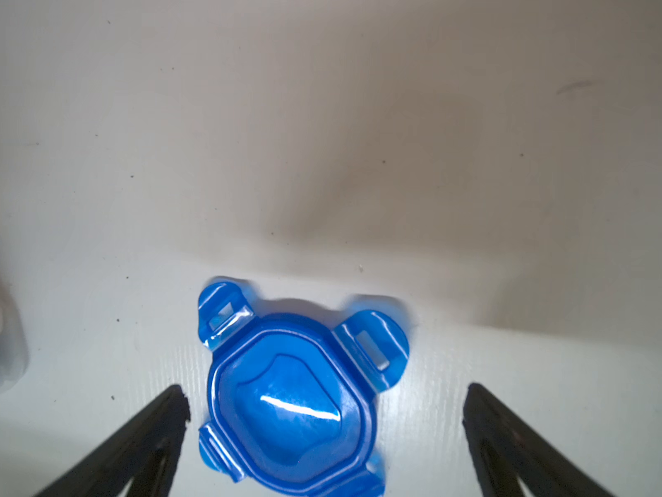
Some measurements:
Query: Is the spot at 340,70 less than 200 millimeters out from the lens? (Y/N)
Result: Y
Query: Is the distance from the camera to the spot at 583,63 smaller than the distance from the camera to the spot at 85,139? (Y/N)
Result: Y
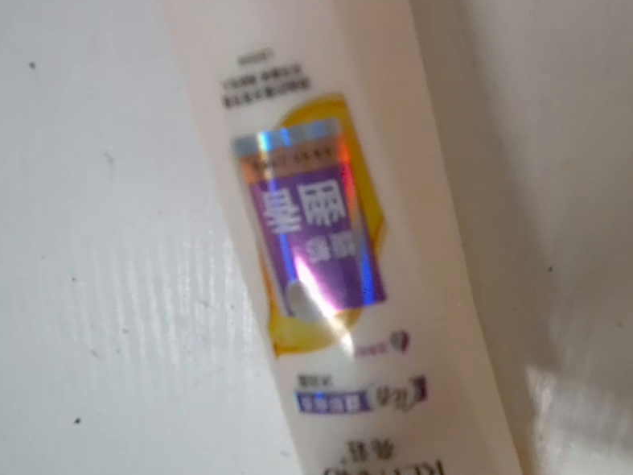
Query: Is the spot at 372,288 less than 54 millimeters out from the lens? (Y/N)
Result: N
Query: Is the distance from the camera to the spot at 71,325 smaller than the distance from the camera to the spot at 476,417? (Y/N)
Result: N
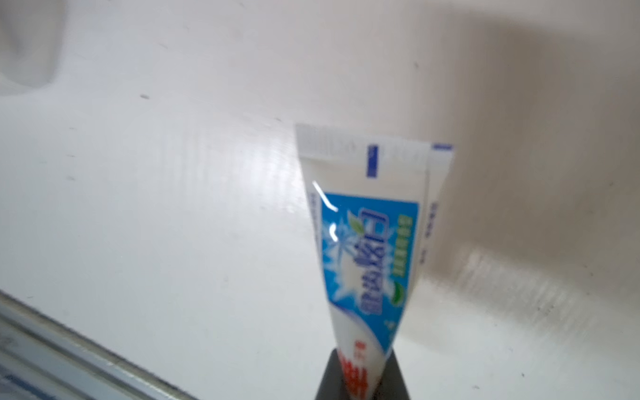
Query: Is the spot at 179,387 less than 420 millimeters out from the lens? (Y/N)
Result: Y
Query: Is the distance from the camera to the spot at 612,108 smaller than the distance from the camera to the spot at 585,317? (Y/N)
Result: Y
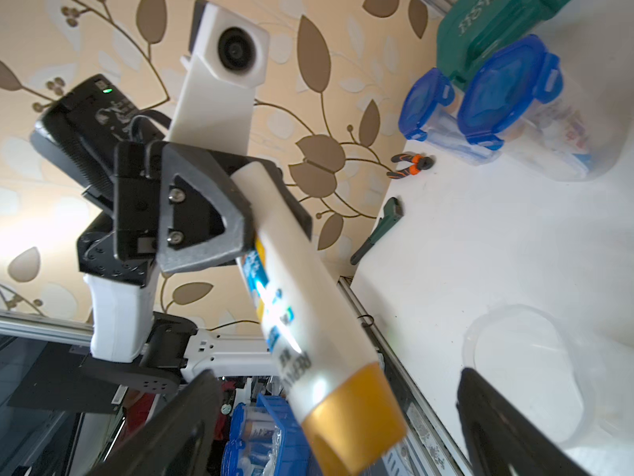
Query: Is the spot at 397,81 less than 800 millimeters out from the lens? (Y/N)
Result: Y
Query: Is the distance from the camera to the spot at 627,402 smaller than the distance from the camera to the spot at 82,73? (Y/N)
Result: Y
